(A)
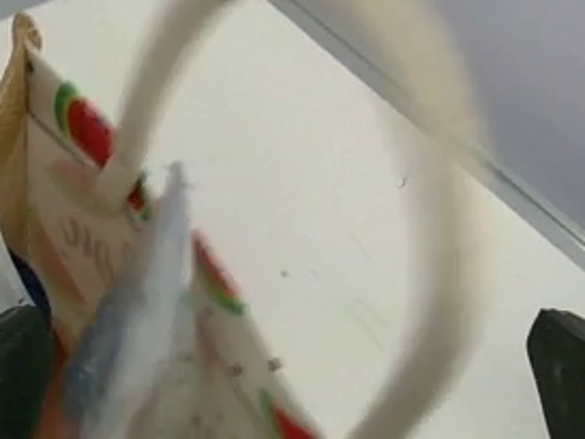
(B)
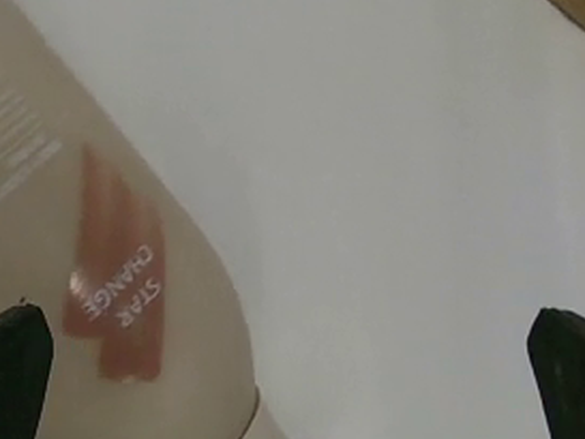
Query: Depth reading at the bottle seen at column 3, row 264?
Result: About 19.5 centimeters
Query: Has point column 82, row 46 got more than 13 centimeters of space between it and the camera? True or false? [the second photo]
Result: True
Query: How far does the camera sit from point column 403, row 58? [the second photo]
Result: About 38.3 centimeters
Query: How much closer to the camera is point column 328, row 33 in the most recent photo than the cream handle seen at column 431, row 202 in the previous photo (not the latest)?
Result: 13.0 centimeters
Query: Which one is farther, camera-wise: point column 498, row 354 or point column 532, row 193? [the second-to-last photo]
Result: Point column 532, row 193
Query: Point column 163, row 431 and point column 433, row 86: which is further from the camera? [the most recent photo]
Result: Point column 433, row 86
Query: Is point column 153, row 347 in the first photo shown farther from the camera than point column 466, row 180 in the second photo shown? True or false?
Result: False
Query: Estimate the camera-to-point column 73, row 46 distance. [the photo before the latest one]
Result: About 47.9 centimeters
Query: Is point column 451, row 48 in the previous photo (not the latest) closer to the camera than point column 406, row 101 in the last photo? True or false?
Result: False
